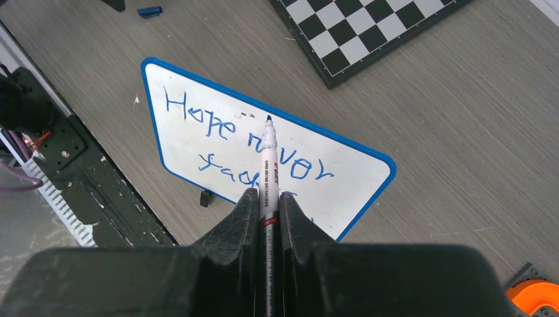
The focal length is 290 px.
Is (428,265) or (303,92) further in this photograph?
(303,92)

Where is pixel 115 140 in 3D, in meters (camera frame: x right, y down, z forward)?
(-0.283, -0.037, 0.498)

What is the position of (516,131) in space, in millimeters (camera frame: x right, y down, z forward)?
(384, -49, 451)

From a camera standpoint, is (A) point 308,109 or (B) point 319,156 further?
(A) point 308,109

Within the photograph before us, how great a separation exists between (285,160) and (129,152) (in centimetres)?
31.2

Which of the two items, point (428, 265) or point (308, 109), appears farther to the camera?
point (308, 109)

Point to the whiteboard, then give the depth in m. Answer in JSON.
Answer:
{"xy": [356, 177], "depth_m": 0.306}

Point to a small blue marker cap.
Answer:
(150,10)

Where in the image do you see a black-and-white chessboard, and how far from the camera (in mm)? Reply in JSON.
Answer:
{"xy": [369, 27], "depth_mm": 461}

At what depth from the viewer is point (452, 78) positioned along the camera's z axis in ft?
1.522

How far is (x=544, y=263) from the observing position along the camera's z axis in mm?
433

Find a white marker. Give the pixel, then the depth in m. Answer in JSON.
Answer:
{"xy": [269, 152], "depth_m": 0.161}

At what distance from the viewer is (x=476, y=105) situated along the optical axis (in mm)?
458

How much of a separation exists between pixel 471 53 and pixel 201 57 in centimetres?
45.4

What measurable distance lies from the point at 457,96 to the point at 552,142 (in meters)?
0.161

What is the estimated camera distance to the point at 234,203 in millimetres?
454

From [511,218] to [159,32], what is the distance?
0.663 metres

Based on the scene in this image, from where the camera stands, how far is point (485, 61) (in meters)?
0.462

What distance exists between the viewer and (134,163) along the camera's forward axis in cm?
49.3

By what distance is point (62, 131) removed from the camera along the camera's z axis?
497 millimetres

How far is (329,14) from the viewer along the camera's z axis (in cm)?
46.7
